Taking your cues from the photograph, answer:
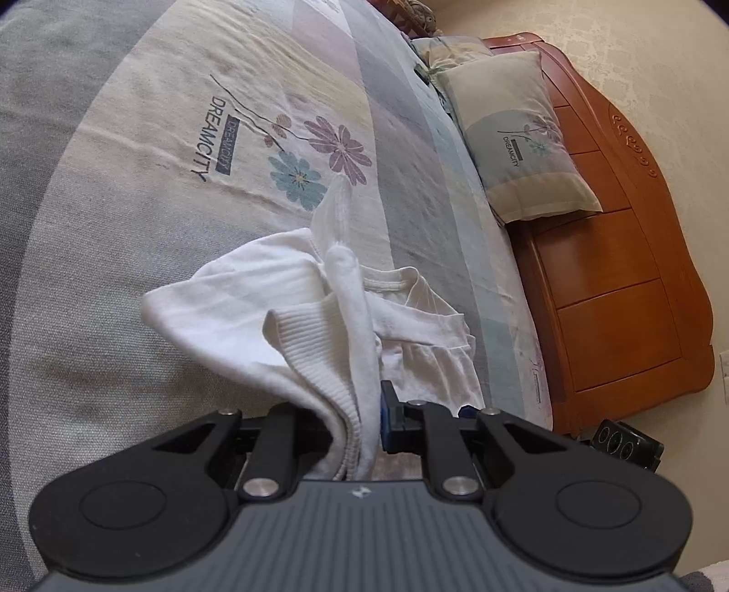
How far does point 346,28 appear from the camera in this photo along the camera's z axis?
563 mm

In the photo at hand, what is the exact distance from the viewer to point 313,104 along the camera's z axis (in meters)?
0.365

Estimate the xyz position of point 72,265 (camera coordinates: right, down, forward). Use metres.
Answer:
(-0.150, -0.022, 0.128)

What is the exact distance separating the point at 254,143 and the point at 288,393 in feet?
0.830

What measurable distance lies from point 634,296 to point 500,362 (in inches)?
23.95

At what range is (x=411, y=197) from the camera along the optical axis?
0.478 meters

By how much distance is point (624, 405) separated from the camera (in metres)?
0.708

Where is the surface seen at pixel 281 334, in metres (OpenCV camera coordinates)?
(-0.024, 0.008, 0.103)

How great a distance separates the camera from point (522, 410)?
600 millimetres

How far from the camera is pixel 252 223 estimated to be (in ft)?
0.793

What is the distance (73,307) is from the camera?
12.5 cm

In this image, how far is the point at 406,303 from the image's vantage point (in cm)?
36.9

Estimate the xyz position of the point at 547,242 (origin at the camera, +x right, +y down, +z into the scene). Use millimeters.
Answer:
(591, -202, 941)

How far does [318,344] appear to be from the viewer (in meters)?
0.108

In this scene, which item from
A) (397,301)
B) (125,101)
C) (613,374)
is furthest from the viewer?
(613,374)

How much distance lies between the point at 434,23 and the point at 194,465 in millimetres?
2038

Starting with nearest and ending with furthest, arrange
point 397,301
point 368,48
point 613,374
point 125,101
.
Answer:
1. point 125,101
2. point 397,301
3. point 368,48
4. point 613,374

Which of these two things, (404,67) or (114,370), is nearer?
(114,370)

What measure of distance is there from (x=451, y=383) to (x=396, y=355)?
0.117 m

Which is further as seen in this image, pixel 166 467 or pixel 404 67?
pixel 404 67

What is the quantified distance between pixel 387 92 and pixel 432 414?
0.658 meters

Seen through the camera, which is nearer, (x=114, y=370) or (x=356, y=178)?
(x=114, y=370)

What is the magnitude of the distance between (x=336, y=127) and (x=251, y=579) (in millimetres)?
439
